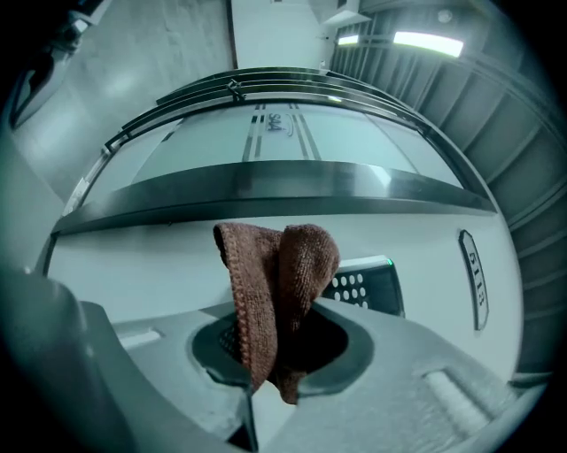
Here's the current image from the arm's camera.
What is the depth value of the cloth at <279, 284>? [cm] 7.5 cm from the camera.
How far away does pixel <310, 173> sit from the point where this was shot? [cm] Close to 18.3 cm.
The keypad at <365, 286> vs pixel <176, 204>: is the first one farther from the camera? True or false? false
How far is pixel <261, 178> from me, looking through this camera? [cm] It's 17.6 cm away.
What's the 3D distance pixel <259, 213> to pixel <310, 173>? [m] About 0.092 m, straight-line.
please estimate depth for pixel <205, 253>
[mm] It's about 162 mm away.
